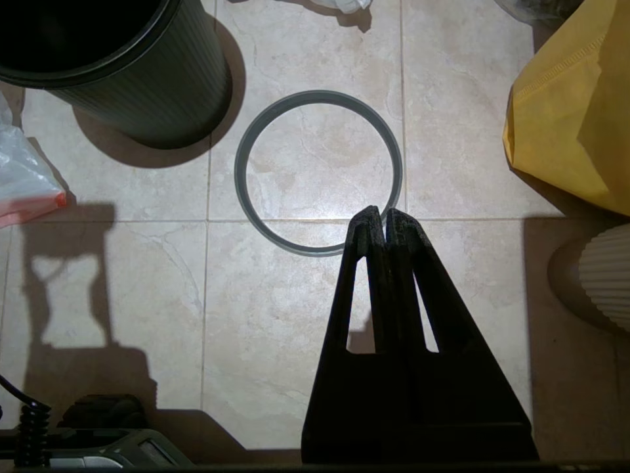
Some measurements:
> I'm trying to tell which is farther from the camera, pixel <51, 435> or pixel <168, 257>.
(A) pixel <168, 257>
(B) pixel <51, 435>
(A)
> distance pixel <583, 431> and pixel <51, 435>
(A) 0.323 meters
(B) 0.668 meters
(B)
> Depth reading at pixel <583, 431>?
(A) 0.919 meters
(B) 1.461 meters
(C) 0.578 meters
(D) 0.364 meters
(C)
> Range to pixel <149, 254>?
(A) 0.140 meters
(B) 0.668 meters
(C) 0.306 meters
(B)
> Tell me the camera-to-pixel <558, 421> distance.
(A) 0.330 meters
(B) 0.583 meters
(B)
